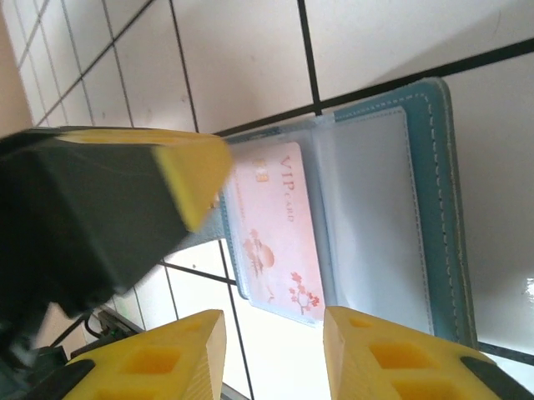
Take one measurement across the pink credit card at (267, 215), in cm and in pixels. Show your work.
True span ≈ 9.3 cm
Edge pixels: (256, 146), (283, 316)
Span in the image = √((283 - 256)² + (316 - 146)²) = 172 px
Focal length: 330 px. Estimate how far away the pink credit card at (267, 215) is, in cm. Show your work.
Distance = focal length · true span / span in the image = 330 · 9.3 / 172 = 17.8 cm
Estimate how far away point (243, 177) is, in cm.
17.7
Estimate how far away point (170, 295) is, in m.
0.318
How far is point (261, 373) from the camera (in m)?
0.233
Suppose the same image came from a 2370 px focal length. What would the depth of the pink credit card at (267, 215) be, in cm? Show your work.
Distance = focal length · true span / span in the image = 2370 · 9.3 / 172 = 128.1 cm
